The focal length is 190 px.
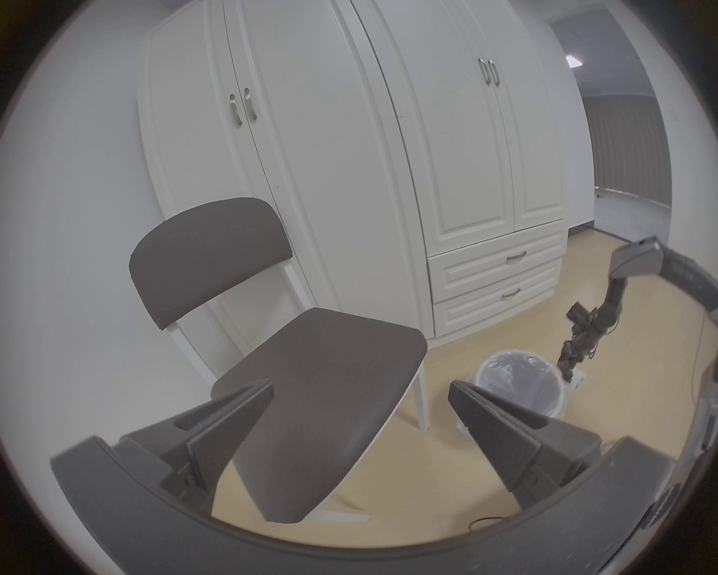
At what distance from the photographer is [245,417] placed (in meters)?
0.067

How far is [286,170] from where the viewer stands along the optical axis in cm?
46.8

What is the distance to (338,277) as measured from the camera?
0.625 m

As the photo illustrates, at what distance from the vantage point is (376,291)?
0.662 metres

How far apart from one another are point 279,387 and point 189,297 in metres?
0.272

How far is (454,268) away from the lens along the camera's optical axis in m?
0.645

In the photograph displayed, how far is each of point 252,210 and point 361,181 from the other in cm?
30.3

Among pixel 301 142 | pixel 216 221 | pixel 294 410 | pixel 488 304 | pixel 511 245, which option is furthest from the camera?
pixel 488 304

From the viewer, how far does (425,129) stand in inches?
17.68

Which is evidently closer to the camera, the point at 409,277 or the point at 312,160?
the point at 312,160

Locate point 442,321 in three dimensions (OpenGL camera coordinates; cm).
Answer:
(34.5, -13.6, -75.4)

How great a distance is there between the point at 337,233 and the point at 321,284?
0.572ft

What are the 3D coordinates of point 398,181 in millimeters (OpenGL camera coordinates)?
(114, 309, -513)

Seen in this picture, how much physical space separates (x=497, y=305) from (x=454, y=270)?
1.089ft

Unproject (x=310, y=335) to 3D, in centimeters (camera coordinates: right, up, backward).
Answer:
(-11.2, -11.1, -44.0)

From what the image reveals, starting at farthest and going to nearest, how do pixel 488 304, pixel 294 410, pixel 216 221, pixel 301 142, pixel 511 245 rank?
1. pixel 488 304
2. pixel 511 245
3. pixel 301 142
4. pixel 216 221
5. pixel 294 410

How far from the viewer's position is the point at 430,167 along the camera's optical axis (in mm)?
502

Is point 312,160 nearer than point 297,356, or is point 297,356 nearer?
point 297,356

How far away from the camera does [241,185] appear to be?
0.465m

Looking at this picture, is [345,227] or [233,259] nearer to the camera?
[233,259]

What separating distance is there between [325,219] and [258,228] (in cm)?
18.9

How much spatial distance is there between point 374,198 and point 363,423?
53.6cm

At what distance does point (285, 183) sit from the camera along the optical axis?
1.584ft
